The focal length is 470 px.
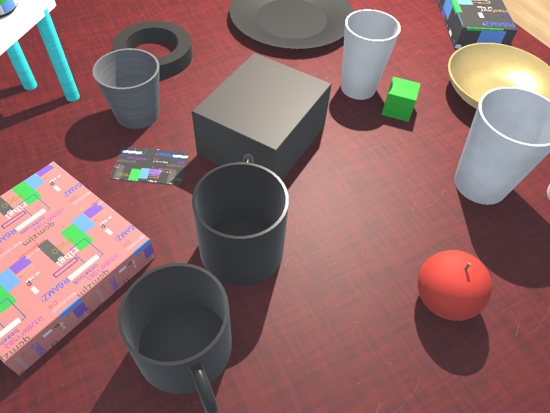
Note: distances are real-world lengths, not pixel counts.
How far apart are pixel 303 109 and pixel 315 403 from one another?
12.40 inches

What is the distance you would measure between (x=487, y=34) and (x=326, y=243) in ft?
1.521

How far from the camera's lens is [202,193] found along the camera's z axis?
0.466 metres

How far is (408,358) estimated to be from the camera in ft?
1.478

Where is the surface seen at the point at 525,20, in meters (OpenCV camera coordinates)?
(0.498, -0.368, 0.934)

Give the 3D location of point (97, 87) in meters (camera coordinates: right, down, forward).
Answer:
(-0.251, -0.167, 0.664)

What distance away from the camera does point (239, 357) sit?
0.444m

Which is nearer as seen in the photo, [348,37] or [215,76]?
[348,37]

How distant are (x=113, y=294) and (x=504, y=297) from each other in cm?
40.6

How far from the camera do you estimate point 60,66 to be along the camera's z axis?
1.965 ft

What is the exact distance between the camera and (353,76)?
2.107ft

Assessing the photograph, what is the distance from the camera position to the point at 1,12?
0.521 m

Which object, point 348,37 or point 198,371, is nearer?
point 198,371

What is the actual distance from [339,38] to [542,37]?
462mm

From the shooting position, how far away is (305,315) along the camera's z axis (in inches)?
18.59

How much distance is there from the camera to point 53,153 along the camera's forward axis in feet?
1.924

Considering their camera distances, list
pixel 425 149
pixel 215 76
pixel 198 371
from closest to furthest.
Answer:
pixel 198 371, pixel 425 149, pixel 215 76

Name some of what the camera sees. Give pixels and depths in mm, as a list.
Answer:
- mug (178,329): 454 mm
- cup (366,52): 601 mm
- cube (401,99): 625 mm
- box (58,261): 455 mm
